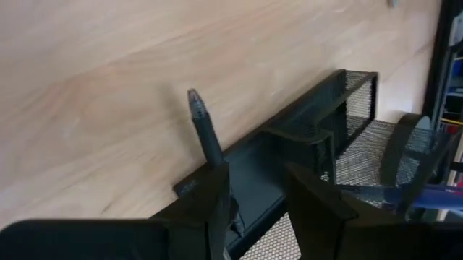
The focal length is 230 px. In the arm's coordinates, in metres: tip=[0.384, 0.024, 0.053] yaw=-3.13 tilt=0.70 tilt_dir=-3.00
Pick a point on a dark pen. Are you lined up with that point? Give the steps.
Dark pen: pixel (205, 130)
Going straight down, the gripper lands at: (202, 145)
Gap right in the image: about 0.000 m
Gap up in the image: about 0.011 m
Image right, in the arm's axes = (cos(yaw), sin(yaw)) = (cos(-3.13), sin(-3.13)) = (-1.000, -0.012)
Image up, in the arm's axes = (-sin(yaw), cos(yaw)) = (0.012, -1.000)
Move = gap right * image right + gap up * image up = 0.000 * (-1.000, -0.012) + 0.011 * (0.012, -1.000) = (0.000, -0.011) m
New position = tip + move = (0.384, 0.024) + (0.000, -0.011) = (0.384, 0.013) m
Distance to move = sqrt(0.000^2 + (-0.011)^2) = 0.011 m
Lined up (within 0.02 m)? 0.011 < 0.02, so yes
